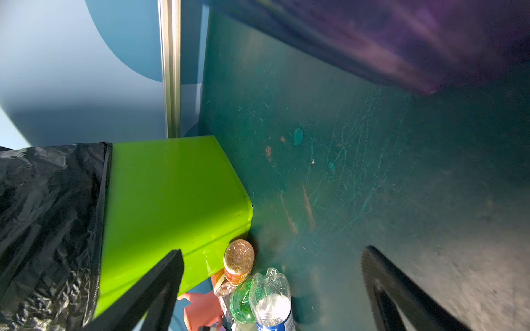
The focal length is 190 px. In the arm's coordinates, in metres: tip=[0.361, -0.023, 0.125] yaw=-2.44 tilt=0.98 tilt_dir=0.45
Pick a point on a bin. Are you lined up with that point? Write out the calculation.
Bin: at (171, 200)
Going straight down, the gripper lands at: (376, 194)
Gap right in the image ≈ -0.248 m
Gap up in the image ≈ -0.076 m
Image right, in the arm's axes = (cos(yaw), sin(yaw)) = (cos(-2.44), sin(-2.44)) = (-0.764, -0.645)
Image up, in the arm's axes = (-sin(yaw), cos(yaw)) = (0.645, -0.764)
Move = gap right × image right + gap up × image up = -0.248 × (-0.764, -0.645) + (-0.076) × (0.645, -0.764) = (0.140, 0.218) m
Goal = tip + move = (0.361, -0.023) + (0.140, 0.218) = (0.501, 0.195) m
Distance to move = √(0.140² + 0.218²) = 0.259 m
Lined up (within 0.02 m)? 0.259 ≥ 0.02, so no
